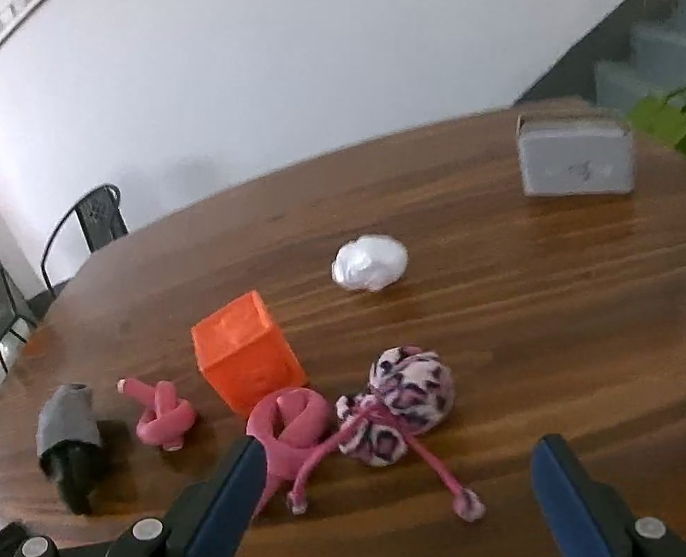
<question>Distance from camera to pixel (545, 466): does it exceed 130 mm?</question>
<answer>no</answer>
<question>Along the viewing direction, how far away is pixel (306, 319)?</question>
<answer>336 mm</answer>
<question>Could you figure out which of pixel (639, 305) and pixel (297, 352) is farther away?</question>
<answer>pixel (297, 352)</answer>
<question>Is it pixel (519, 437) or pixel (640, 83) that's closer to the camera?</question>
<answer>pixel (519, 437)</answer>
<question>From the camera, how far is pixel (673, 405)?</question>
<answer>164 mm</answer>
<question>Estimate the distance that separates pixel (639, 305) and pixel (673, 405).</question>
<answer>81 mm</answer>
